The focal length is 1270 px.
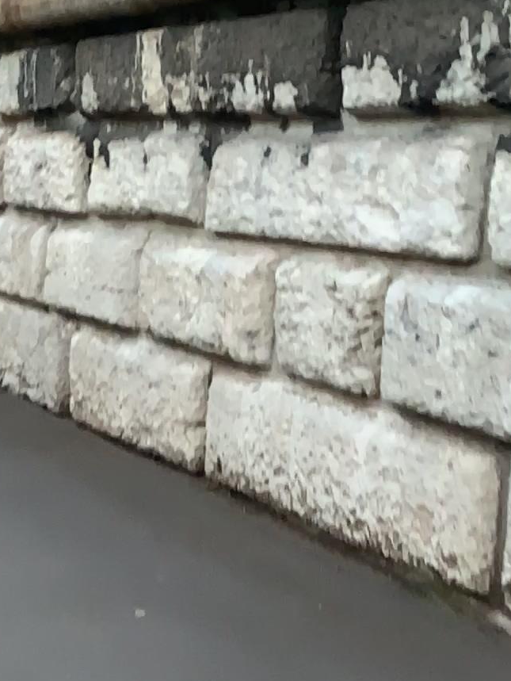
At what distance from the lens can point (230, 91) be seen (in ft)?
14.9

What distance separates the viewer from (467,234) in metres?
3.61

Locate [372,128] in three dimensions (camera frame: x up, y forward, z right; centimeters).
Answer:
(66, 393, 36)

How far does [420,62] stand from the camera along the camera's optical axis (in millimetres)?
3738

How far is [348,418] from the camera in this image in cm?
405

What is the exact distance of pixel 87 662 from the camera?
3332 millimetres

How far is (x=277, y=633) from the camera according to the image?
353 centimetres

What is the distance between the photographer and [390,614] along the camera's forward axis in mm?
3663

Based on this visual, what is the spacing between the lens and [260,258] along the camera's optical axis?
443 cm

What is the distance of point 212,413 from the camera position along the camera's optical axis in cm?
465
